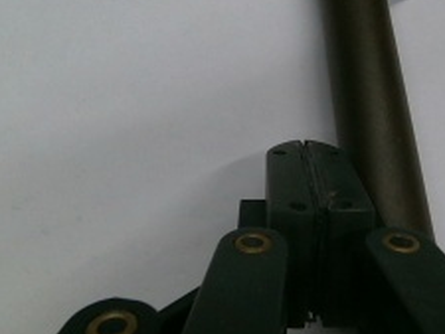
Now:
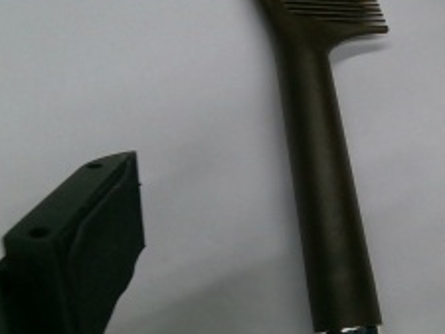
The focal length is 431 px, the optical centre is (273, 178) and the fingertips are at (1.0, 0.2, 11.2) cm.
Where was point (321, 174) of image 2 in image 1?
[374, 130]
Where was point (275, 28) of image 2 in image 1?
out of view
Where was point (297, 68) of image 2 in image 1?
[346, 0]
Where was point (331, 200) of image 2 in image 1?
[386, 157]
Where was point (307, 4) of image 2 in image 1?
out of view
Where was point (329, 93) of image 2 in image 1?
[385, 35]
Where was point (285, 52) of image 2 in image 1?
out of view
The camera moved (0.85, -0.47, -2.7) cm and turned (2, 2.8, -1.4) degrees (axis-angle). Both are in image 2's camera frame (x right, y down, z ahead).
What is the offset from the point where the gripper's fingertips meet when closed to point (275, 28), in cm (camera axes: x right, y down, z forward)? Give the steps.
Match in image 1: out of view, so can't triangulate
Depth by eye ≈ 15.4 cm
Right of the camera = (x - centre x) × depth / focal length = (275 - 273) × 15.4 / 431 = 0.1 cm
Down from the camera = (y - centre y) × depth / focal length = (28 - 178) × 15.4 / 431 = -5.4 cm
From the fingertips = (right, down, depth) - fingertips = (0.1, -5.4, 15.4) - (1.0, 0.2, 11.2) = (-0.9, -5.6, 4.2) cm
Is that point where the fingertips would close? no
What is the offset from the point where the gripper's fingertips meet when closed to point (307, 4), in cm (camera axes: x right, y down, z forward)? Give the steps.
Match in image 1: out of view, so can't triangulate
Depth by eye ≈ 15.8 cm
Right of the camera = (x - centre x) × depth / focal length = (307 - 273) × 15.8 / 431 = 1.2 cm
Down from the camera = (y - centre y) × depth / focal length = (4 - 178) × 15.8 / 431 = -6.4 cm
From the fingertips = (right, down, depth) - fingertips = (1.2, -6.4, 15.8) - (1.0, 0.2, 11.2) = (0.2, -6.6, 4.6) cm
Is that point where the fingertips would close? no
